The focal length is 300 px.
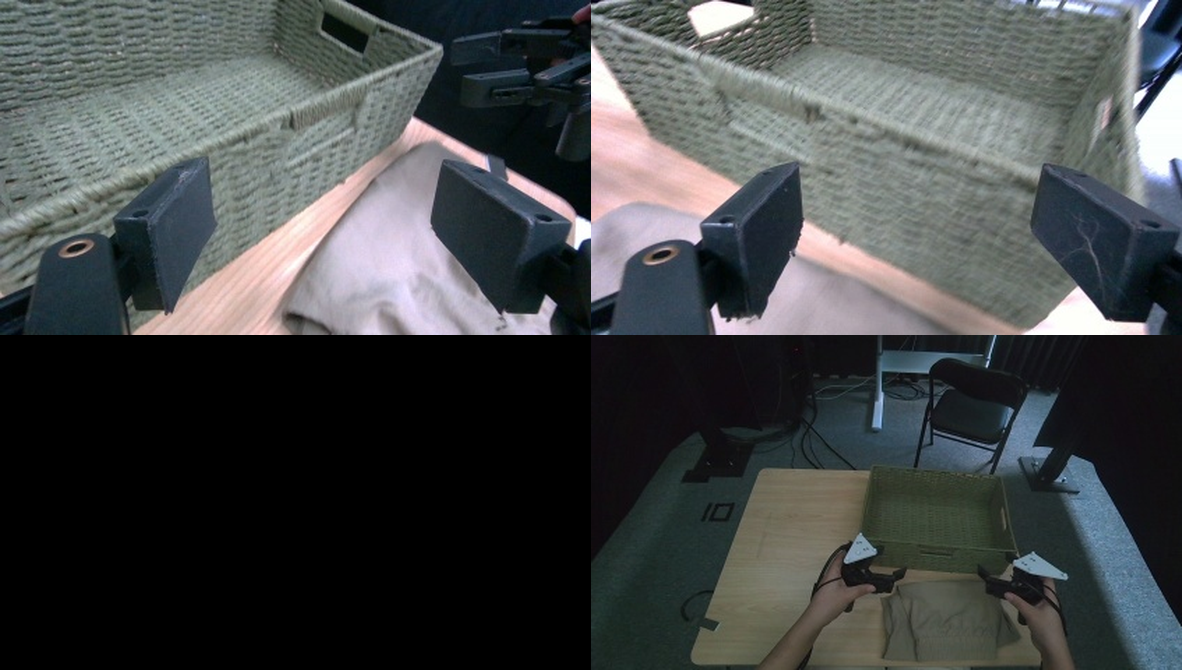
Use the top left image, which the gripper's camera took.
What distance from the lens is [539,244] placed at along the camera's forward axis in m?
0.065

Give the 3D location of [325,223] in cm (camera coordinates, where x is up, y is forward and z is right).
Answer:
(-5.0, 27.6, 2.7)

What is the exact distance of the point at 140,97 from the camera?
348mm

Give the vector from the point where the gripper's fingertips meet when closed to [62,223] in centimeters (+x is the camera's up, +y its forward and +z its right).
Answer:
(-1.3, 0.0, -9.8)

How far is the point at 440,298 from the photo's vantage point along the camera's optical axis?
0.214 metres

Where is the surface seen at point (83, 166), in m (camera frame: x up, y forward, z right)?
(0.001, 0.265, -0.187)

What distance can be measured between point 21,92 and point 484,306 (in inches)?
17.26

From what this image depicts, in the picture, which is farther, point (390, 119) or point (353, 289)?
point (390, 119)

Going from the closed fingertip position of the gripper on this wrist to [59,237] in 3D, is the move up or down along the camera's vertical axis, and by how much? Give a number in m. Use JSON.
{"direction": "down", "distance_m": 0.019}

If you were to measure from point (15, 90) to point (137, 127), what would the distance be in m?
0.109

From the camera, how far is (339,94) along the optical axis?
0.208m

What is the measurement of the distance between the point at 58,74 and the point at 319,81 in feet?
1.029

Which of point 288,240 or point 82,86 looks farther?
point 82,86

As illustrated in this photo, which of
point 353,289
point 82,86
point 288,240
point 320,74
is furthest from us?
point 320,74

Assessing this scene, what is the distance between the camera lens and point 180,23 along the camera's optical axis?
1.181 ft

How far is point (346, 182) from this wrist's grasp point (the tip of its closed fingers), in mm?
210

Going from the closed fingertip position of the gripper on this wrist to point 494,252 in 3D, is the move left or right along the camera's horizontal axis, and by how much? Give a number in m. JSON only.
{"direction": "right", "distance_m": 0.039}

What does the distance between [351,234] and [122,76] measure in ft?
1.016

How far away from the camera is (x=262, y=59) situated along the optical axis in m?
0.474

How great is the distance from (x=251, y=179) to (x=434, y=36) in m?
1.096

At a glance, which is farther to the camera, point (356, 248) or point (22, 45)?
point (22, 45)

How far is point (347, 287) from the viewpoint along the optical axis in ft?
0.657

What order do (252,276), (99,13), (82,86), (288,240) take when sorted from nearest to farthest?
(252,276), (288,240), (99,13), (82,86)

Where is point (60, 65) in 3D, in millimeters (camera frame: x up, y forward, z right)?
(101, 298, -233)

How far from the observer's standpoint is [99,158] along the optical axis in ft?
0.900

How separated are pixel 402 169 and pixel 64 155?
1.069 feet

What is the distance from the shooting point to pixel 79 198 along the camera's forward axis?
0.114m
